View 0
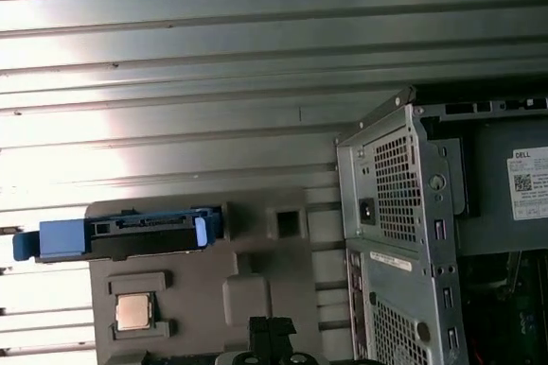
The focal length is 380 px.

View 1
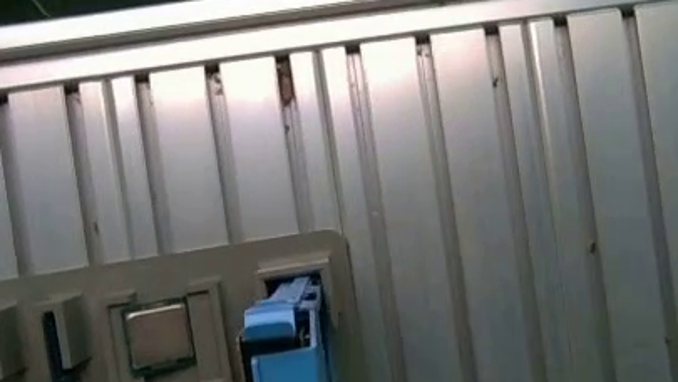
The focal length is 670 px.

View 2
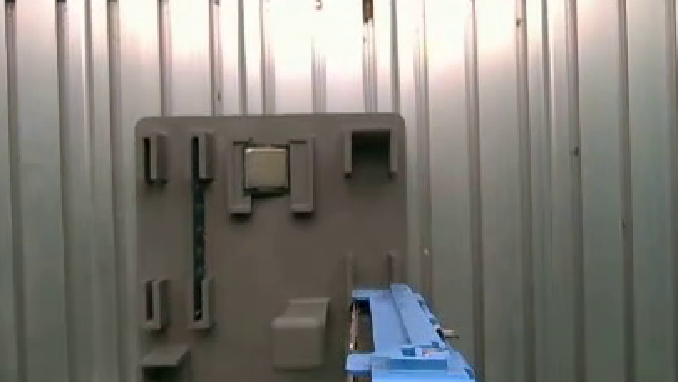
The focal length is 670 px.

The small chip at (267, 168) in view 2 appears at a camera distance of 50.3 cm.
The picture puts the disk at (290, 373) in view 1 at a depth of 21.6 cm.
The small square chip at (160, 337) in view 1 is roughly 3.3 cm across.
